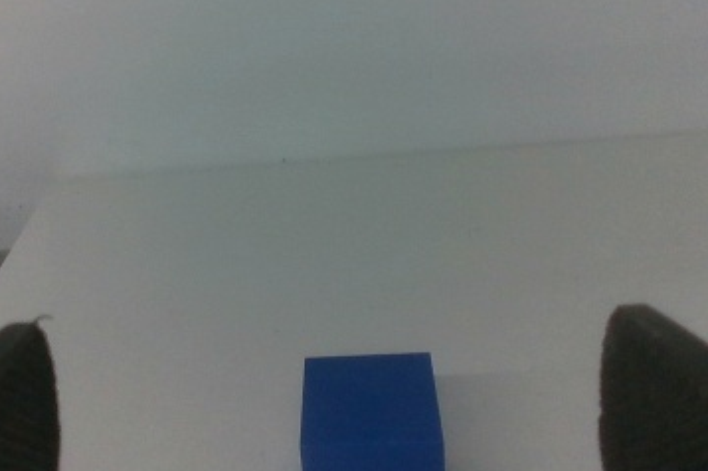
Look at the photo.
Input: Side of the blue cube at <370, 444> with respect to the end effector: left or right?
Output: right
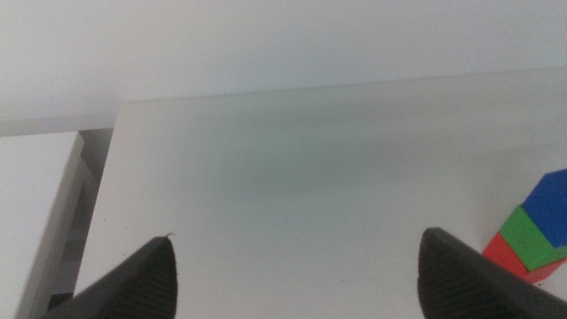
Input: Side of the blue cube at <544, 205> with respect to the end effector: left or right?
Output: right
